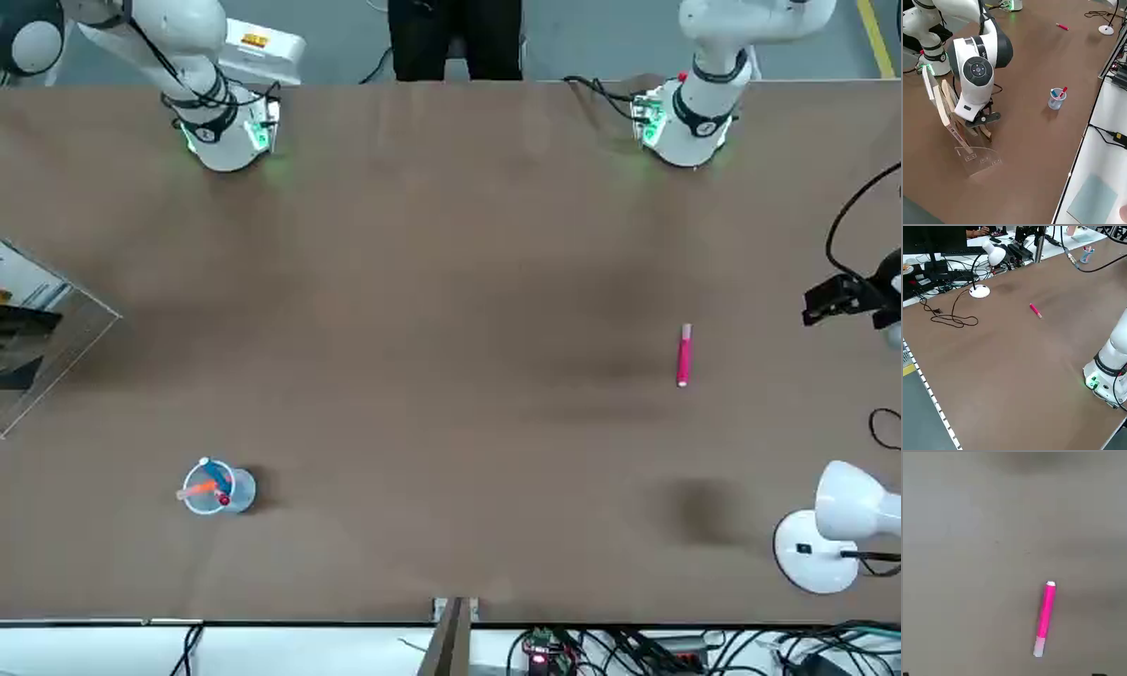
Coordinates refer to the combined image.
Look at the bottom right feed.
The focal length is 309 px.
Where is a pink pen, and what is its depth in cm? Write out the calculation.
Position in the image: (1043, 619)
Opposite edges: (1037, 657), (1051, 580)
Apparent size = sqrt((1051 - 1037)^2 + (657 - 580)^2) = 78 px
Real size ≈ 13.6 cm
Distance = focal length * real size / apparent size = 309 * 13.6 / 78 = 53.9 cm
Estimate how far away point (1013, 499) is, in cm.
49.9
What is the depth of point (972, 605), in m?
0.526
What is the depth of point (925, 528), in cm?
50.5
